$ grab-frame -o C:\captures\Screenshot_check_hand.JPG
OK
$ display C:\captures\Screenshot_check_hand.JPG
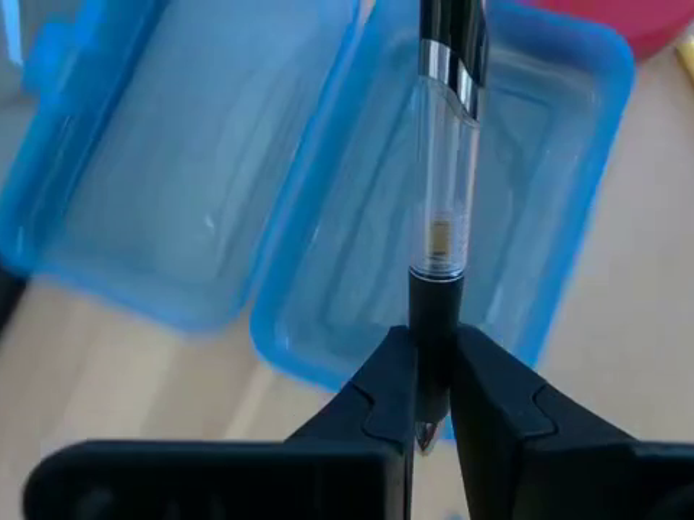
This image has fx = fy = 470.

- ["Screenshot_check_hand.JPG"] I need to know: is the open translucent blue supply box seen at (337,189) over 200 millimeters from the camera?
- Yes.
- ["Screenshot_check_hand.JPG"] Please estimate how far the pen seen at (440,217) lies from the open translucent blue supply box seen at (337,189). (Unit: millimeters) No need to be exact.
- Straight line: 187 millimeters.
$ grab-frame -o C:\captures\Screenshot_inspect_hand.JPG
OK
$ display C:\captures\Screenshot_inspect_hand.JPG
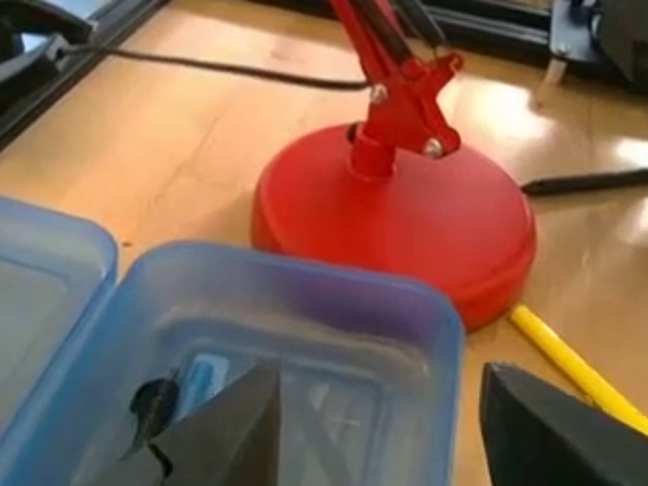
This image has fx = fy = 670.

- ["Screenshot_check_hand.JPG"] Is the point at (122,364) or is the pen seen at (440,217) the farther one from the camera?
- The point at (122,364).
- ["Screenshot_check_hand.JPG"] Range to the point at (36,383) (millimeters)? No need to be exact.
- Roughly 263 millimeters from the viewpoint.
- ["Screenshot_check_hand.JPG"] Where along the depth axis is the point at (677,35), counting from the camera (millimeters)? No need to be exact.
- The point at (677,35) sits about 258 millimeters away.
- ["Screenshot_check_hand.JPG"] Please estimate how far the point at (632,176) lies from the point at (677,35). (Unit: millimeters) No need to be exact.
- It's about 86 millimeters.
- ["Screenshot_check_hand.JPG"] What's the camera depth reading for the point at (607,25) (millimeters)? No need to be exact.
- Approximately 243 millimeters.
